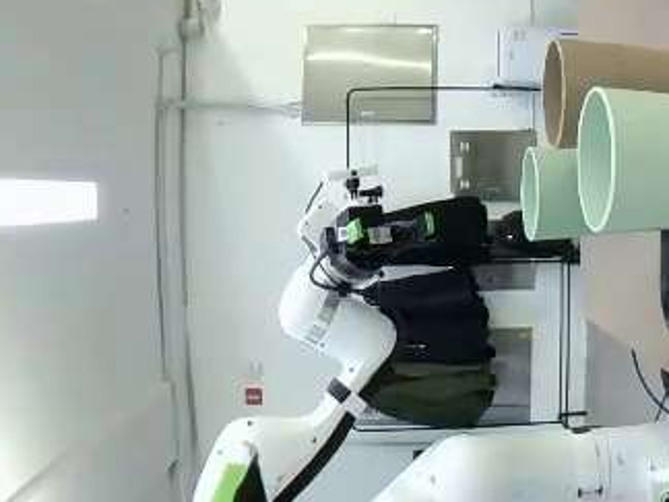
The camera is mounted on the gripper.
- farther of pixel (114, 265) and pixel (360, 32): Pixel (360, 32).
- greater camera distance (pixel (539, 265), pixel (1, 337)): Pixel (539, 265).
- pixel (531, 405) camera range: 4.12 m.
